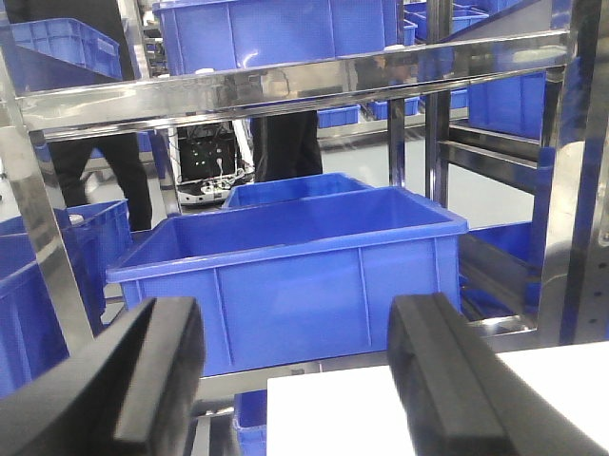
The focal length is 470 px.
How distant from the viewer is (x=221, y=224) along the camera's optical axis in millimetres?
937

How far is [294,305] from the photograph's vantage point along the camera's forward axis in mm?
627

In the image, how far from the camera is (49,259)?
1.882ft

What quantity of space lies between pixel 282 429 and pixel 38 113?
1.409ft

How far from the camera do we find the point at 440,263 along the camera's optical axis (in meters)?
0.63

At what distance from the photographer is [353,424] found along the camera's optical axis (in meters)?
0.49

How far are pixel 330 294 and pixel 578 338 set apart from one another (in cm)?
41.7

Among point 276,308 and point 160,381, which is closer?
point 160,381

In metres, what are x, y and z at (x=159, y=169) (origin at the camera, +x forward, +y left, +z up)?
(1.269, 0.363, 0.101)

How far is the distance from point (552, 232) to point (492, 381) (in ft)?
2.06

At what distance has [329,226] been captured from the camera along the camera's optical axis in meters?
0.95

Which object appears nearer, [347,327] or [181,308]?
[181,308]

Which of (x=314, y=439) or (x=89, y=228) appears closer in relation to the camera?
(x=314, y=439)

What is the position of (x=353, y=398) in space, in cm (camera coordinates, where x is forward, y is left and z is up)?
(51.6, -6.5, -21.0)

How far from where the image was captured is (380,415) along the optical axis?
19.38 inches

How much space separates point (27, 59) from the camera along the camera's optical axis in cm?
59.3

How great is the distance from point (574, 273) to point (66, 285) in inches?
27.97
